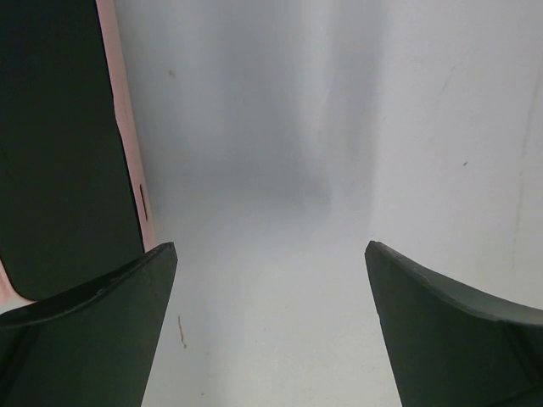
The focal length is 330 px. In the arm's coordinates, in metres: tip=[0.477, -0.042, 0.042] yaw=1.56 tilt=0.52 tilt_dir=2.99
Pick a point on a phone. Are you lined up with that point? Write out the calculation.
Phone: pixel (64, 144)
Spot straight below the gripper: (266, 221)
Offset right in the picture ≈ -0.088 m
Offset up in the picture ≈ 0.046 m
Picture right, in the arm's axes = (cos(yaw), sin(yaw)) = (cos(1.56), sin(1.56)) = (0.011, 1.000)
Picture up, in the arm's axes = (-sin(yaw), cos(yaw)) = (-1.000, 0.011)
Move = offset right × picture right + offset up × picture up = -0.088 × (0.011, 1.000) + 0.046 × (-1.000, 0.011) = (-0.047, -0.087) m
Target = tip + move = (0.477, -0.042) + (-0.047, -0.087) = (0.430, -0.129) m
Length of the move = √((-0.047)² + (-0.087)²) = 0.099 m
Lined up (within 0.02 m)? 0.099 ≥ 0.02, so no
